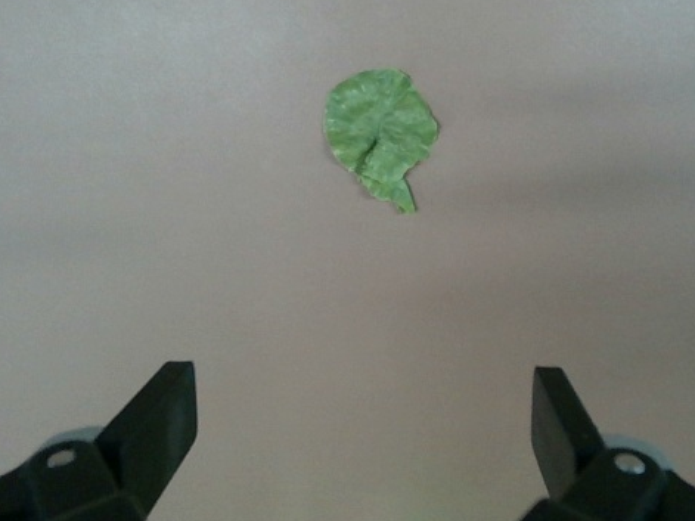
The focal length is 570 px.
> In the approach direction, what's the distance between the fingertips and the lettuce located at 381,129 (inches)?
16.3 in
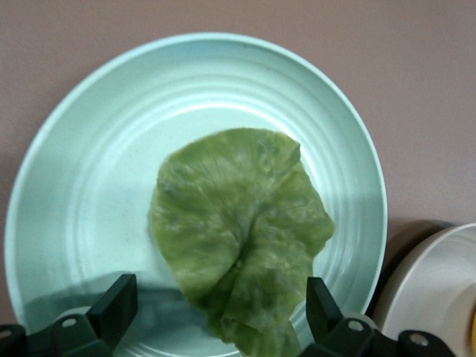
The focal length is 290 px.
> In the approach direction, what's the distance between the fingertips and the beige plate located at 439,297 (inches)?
2.7 in
